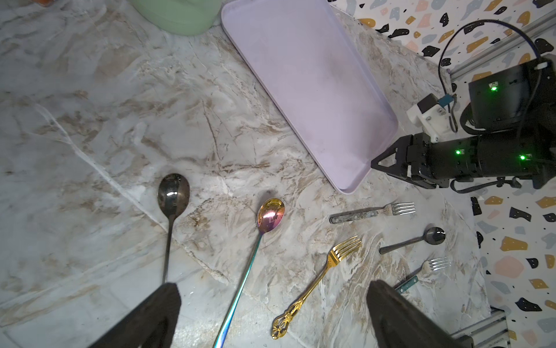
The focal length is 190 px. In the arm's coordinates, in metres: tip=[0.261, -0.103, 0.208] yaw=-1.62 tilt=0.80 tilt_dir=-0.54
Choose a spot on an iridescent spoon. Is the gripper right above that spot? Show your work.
Iridescent spoon: pixel (271, 212)
Where the gripper would land: (214, 248)
Offset right in the picture ≈ 0.075 m
Offset up in the picture ≈ 0.047 m
Picture right, in the arm's axes = (cos(yaw), sin(yaw)) = (cos(-1.62), sin(-1.62)) = (-0.049, -0.999)
Picture up, in the arm's axes = (-sin(yaw), cos(yaw)) = (0.999, -0.049)
Move = offset right · picture right + offset up · picture up = 0.075 · (-0.049, -0.999) + 0.047 · (0.999, -0.049) = (0.043, -0.077) m
Goal = tip + move = (0.261, -0.103) + (0.043, -0.077) = (0.304, -0.180) m
Distance to move = √(0.043² + (-0.077)²) = 0.088 m
Lined up (within 0.02 m)? 0.088 ≥ 0.02, so no
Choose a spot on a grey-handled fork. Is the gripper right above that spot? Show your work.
Grey-handled fork: pixel (392, 209)
Where the gripper would land: (214, 248)
Offset right in the picture ≈ 0.376 m
Offset up in the picture ≈ 0.060 m
Picture right, in the arm's axes = (cos(yaw), sin(yaw)) = (cos(-1.62), sin(-1.62)) = (-0.049, -0.999)
Picture up, in the arm's axes = (-sin(yaw), cos(yaw)) = (0.999, -0.049)
Move = offset right · picture right + offset up · picture up = 0.376 · (-0.049, -0.999) + 0.060 · (0.999, -0.049) = (0.042, -0.379) m
Goal = tip + move = (0.261, -0.103) + (0.042, -0.379) = (0.303, -0.482) m
Distance to move = √(0.042² + (-0.379)²) = 0.381 m
Lined up (within 0.02 m)? 0.381 ≥ 0.02, so no
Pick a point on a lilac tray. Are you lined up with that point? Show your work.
Lilac tray: pixel (292, 42)
Where the gripper would land: (214, 248)
Offset right in the picture ≈ 0.125 m
Offset up in the picture ≈ 0.357 m
Picture right, in the arm's axes = (cos(yaw), sin(yaw)) = (cos(-1.62), sin(-1.62)) = (-0.049, -0.999)
Picture up, in the arm's axes = (-sin(yaw), cos(yaw)) = (0.999, -0.049)
Move = offset right · picture right + offset up · picture up = 0.125 · (-0.049, -0.999) + 0.357 · (0.999, -0.049) = (0.351, -0.142) m
Goal = tip + move = (0.261, -0.103) + (0.351, -0.142) = (0.612, -0.245) m
Distance to move = √(0.351² + (-0.142)²) = 0.379 m
Lined up (within 0.02 m)? 0.379 ≥ 0.02, so no
